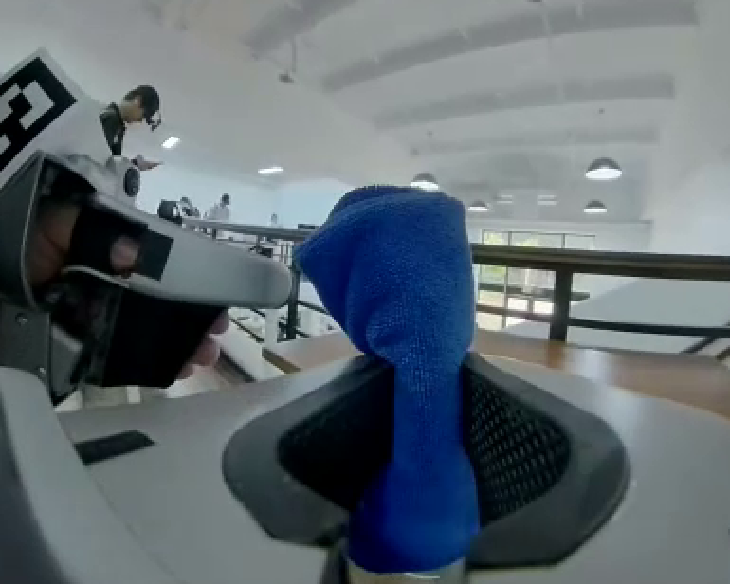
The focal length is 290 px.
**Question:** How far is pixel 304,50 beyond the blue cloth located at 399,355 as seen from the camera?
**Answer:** The gap is 316 cm.

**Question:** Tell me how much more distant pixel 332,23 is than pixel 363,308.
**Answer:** by 255 cm

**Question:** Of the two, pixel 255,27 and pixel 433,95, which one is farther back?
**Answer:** pixel 433,95

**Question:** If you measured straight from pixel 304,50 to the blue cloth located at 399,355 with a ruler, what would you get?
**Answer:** Somewhere around 476 cm.

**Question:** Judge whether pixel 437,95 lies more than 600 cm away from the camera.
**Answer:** no

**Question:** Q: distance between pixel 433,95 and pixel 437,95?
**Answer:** It comes to 7 cm.

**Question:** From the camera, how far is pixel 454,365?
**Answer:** That's 9 cm.

